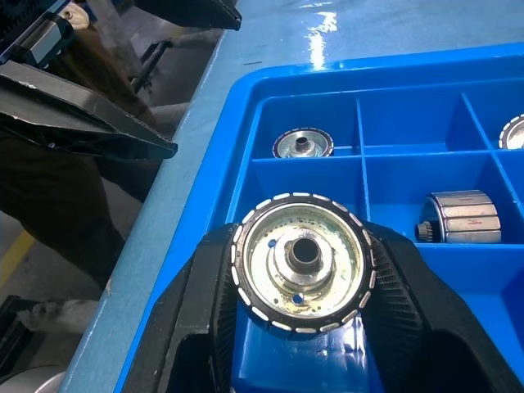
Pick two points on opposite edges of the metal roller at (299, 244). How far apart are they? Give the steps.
Physical span ≈ 3.6 cm
Opposite edges: (292, 195), (312, 334)
Span in pixels = sqrt((312 - 292)^2 + (334 - 195)^2) = 140 px
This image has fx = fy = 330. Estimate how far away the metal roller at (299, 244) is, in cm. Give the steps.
Distance from the camera = focal length * physical span / span in pixels = 330 * 3.6 / 140 = 8.5 cm
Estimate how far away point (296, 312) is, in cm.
7.5
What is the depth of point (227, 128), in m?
0.165
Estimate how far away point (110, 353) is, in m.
0.155
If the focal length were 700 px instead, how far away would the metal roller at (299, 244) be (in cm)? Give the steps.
Distance from the camera = focal length * physical span / span in pixels = 700 * 3.6 / 140 = 18.0 cm
